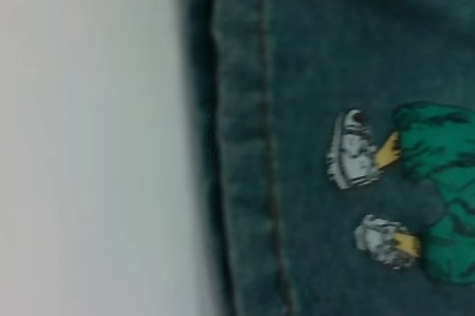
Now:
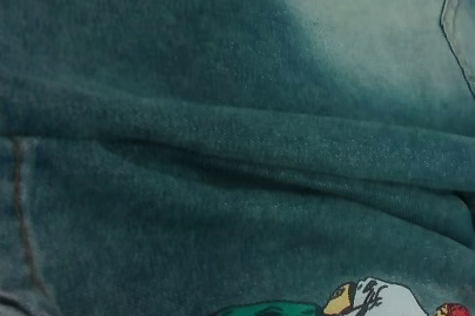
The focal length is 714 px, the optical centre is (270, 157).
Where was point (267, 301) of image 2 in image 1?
[458, 106]
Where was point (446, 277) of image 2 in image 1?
out of view
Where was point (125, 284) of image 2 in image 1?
[337, 55]
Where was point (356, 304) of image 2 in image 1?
out of view
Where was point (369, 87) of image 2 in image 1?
out of view
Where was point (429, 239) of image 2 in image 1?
out of view
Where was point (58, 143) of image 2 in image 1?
out of view
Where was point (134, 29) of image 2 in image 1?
out of view
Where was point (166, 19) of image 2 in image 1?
out of view
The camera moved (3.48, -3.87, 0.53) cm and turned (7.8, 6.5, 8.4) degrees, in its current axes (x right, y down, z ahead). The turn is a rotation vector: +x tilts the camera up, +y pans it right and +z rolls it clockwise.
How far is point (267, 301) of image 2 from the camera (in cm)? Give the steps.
Same point in image 1: (458, 106)
Lens distortion: small
With the camera's turn undone = (458, 106) rotated by (-7.8, -6.5, -8.4) degrees = (371, 183)
Disparity in y = 183 − 301 = -118 px
Pixels from centre = 183 − 157 = 26 px
Depth = (focal length × move down − pixels from centre × move ahead) ÷ disparity = (714 × (-3.87) − 26 × 0.53) ÷ (-118) = (-2763.18 − 13.78) ÷ (-118) = -2776.96 ÷ (-118) = 23.5 cm
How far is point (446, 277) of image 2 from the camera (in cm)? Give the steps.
Same point in image 1: out of view, so can't triangulate
Depth by eye ≈ 29.1 cm
